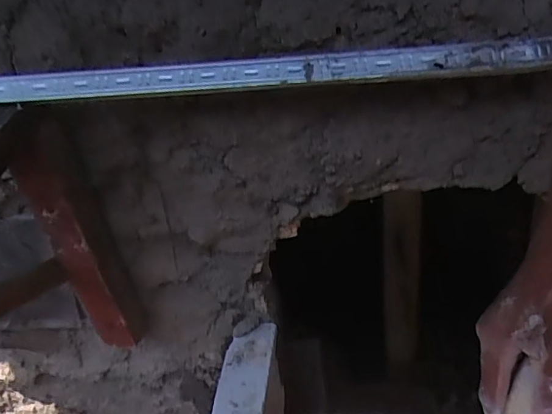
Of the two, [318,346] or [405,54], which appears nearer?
[405,54]

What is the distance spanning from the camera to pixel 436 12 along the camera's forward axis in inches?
21.37

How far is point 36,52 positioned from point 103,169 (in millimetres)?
169

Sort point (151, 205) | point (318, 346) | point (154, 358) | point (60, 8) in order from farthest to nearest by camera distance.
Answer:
point (318, 346), point (154, 358), point (151, 205), point (60, 8)

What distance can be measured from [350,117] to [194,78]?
0.661 ft

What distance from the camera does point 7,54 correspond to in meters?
0.654

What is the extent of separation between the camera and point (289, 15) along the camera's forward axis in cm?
56.8

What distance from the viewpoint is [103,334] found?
819 millimetres

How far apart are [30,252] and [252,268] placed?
1.224 feet

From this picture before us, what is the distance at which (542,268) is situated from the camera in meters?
0.349

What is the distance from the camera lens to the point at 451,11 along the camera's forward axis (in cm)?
53.8

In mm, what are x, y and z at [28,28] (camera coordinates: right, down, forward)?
(-307, -222, 623)

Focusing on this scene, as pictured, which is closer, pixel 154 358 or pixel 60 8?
pixel 60 8

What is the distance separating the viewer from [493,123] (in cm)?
61.2

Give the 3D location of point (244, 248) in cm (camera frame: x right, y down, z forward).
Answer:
(-4.9, 6.7, 78.0)

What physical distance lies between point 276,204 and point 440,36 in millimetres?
322

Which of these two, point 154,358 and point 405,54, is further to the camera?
point 154,358

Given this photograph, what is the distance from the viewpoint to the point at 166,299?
0.831 metres

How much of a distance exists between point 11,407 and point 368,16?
106.7 cm

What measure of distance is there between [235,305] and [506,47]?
0.580 m

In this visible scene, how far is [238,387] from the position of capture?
2.381 ft

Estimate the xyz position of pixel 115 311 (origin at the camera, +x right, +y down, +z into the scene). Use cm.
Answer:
(-25.1, 16.4, 77.8)

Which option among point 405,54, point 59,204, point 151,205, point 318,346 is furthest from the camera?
point 318,346
